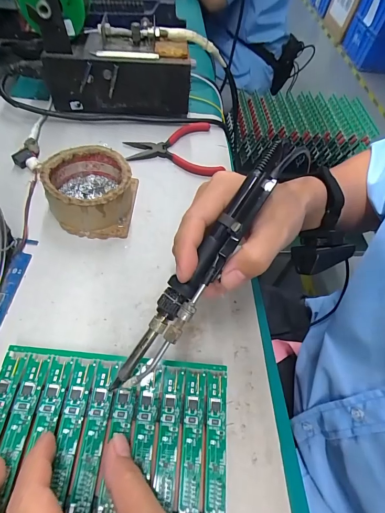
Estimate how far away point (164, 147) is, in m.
0.394
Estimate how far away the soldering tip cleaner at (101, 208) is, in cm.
32.0
